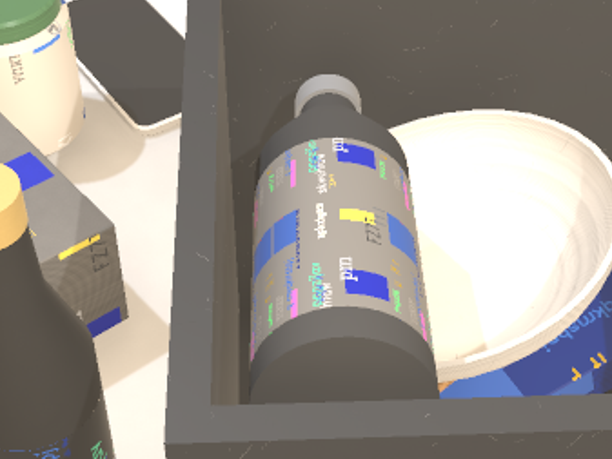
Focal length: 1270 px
Which object, the jar at (9,48) or the phone at (129,57), has more distance to the camera?
a) the jar b) the phone
Answer:
b) the phone
Which object, the spot at pixel (471,289) or the spot at pixel (19,37), has more distance to the camera?
a) the spot at pixel (471,289) b) the spot at pixel (19,37)
Answer:
b) the spot at pixel (19,37)
Which object, the spot at pixel (124,236) or the spot at pixel (193,198), has more distance to the camera?
a) the spot at pixel (193,198) b) the spot at pixel (124,236)
Answer:
b) the spot at pixel (124,236)
What is the distance between the camera and the spot at pixel (549,283)?
a) 1155 mm b) 541 mm
Answer:
b) 541 mm
What distance is the spot at pixel (574,271) from the camera at?
a) 535 mm b) 1108 mm
Answer:
a) 535 mm
Estimate how far the spot at pixel (124,236) lies from the jar at (9,48) in the physical scene.
a) 128 mm b) 241 mm
Answer:
a) 128 mm
From this vantage point, how far off is the spot at pixel (605,356)?
a) 1104 mm b) 565 mm
Answer:
b) 565 mm
